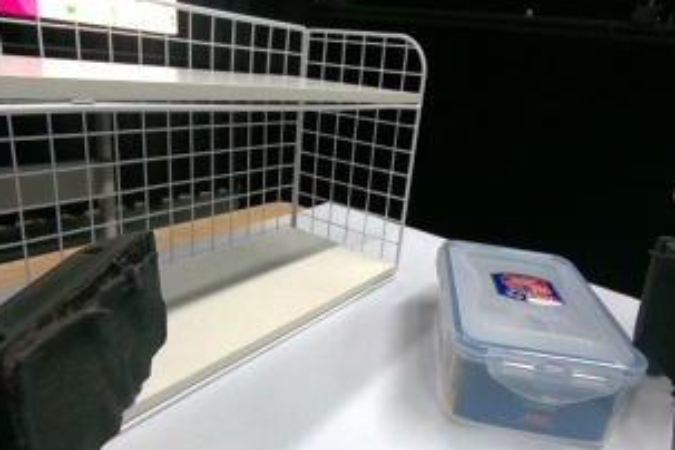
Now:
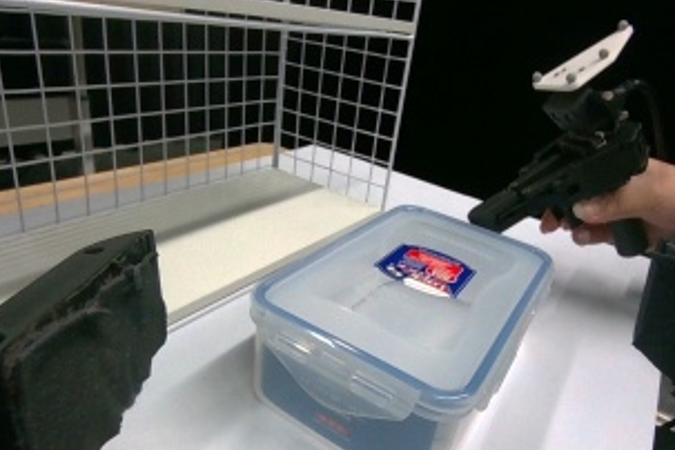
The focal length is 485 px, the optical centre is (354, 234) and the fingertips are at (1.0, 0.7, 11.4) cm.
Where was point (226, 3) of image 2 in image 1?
[249, 92]
